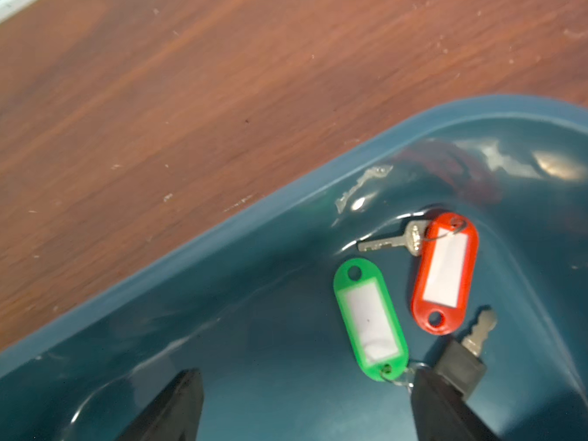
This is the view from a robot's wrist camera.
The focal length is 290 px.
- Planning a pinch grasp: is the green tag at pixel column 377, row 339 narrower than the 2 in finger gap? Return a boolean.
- true
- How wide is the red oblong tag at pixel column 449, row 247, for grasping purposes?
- 0.8 in
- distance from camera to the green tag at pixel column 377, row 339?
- 4.6 in
